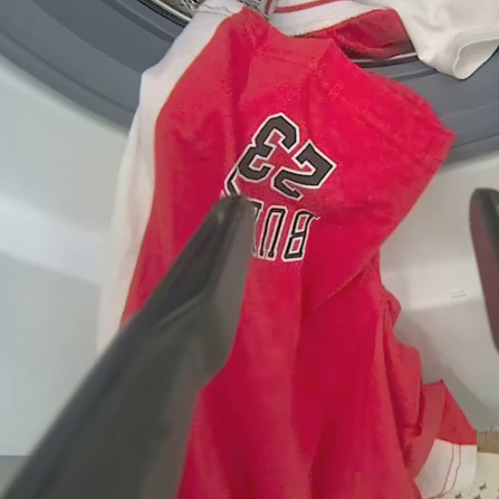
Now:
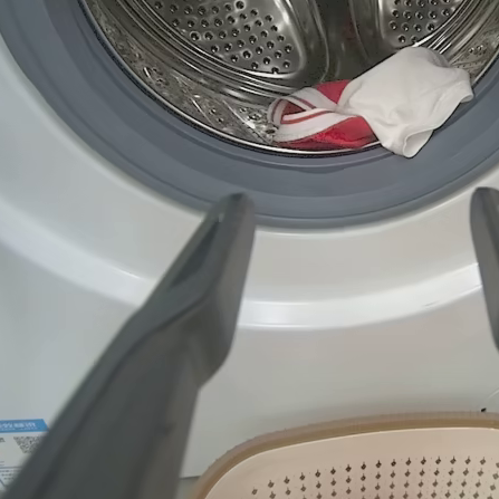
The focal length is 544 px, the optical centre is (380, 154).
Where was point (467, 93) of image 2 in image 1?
out of view
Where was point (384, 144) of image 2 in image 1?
[423, 57]
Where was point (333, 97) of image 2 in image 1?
out of view
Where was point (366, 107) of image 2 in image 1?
out of view
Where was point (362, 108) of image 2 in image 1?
out of view
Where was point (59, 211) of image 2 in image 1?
out of view
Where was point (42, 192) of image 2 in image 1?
out of view
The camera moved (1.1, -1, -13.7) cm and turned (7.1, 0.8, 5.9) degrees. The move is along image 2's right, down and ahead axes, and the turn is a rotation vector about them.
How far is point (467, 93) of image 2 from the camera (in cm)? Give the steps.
Same point in image 1: out of view, so can't triangulate
Depth by eye ≈ 40.2 cm
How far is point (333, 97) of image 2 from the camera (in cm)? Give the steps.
Same point in image 1: out of view, so can't triangulate
Depth by eye ≈ 43.6 cm
